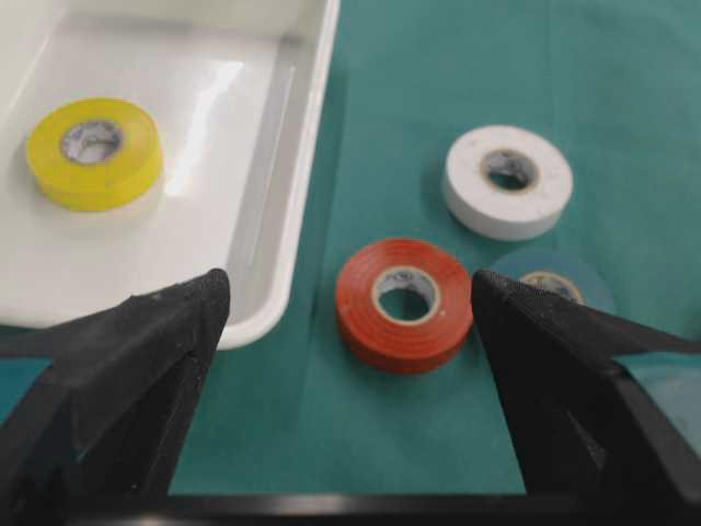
Would the spot at pixel (325, 219) be farther from the viewpoint than the spot at pixel (532, 368)?
yep

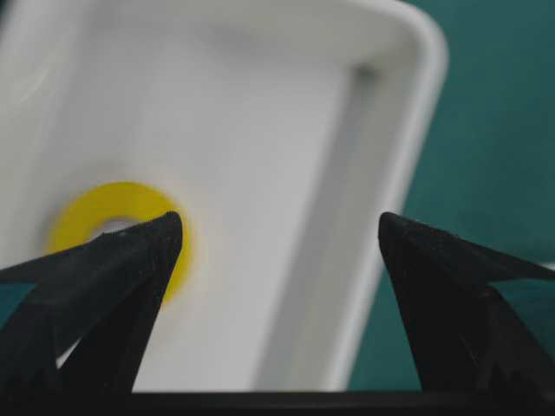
Would the spot at pixel (445, 357) be farther from the viewpoint than the spot at pixel (341, 87)?
nope

